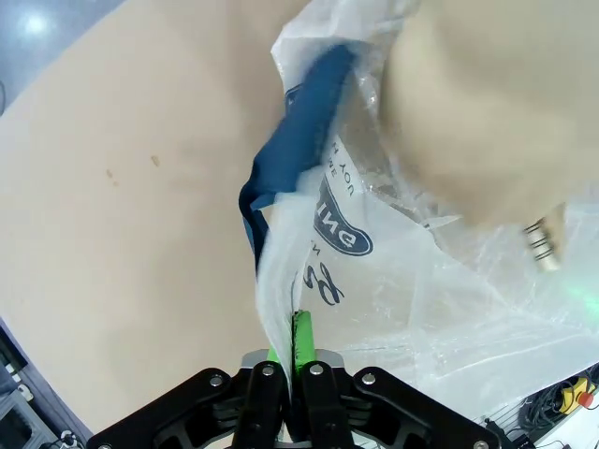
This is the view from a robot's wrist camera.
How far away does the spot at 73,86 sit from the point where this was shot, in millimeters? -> Approx. 311 mm
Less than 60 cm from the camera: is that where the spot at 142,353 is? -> Yep
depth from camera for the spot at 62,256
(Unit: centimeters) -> Approx. 35.3 cm
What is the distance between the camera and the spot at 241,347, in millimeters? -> Approx. 380 mm
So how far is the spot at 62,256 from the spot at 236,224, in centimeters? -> Approx. 23.5 cm
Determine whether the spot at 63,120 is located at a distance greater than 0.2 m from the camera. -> Yep
